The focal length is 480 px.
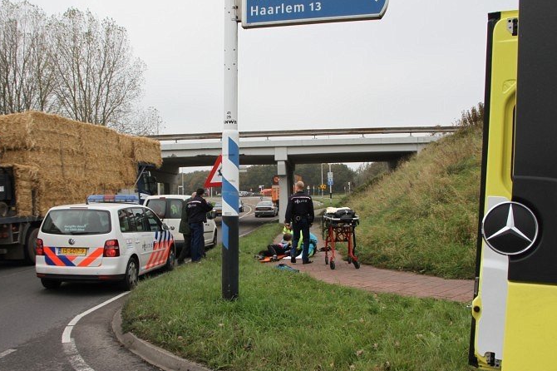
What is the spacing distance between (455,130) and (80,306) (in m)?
22.8

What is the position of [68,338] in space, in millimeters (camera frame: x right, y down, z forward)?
(-2725, 1991, 6084)

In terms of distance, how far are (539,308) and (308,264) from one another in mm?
9336

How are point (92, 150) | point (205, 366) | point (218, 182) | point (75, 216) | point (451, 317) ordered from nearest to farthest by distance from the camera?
point (205, 366)
point (451, 317)
point (75, 216)
point (218, 182)
point (92, 150)

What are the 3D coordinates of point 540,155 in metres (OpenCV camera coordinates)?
(0.99, -0.11, 1.87)

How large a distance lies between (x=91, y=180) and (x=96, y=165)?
644 mm

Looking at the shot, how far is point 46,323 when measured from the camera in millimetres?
6841

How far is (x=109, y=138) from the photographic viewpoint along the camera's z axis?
17119 mm

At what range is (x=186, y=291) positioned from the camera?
7185 millimetres

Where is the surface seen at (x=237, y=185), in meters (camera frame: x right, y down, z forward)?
(-0.57, 0.00, 6.56)

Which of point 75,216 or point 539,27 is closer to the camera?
point 539,27

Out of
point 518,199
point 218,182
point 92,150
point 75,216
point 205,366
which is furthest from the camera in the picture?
point 92,150

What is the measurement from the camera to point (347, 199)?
33.8m

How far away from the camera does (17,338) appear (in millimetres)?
6029

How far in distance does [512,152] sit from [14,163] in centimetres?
1322

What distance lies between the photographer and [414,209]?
13593 millimetres

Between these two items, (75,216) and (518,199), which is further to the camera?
(75,216)

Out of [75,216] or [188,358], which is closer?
[188,358]

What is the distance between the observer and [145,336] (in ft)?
18.6

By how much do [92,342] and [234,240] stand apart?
2.22 m

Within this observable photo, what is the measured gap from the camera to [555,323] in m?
1.81

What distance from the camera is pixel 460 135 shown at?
2203 cm

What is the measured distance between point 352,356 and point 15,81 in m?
31.2
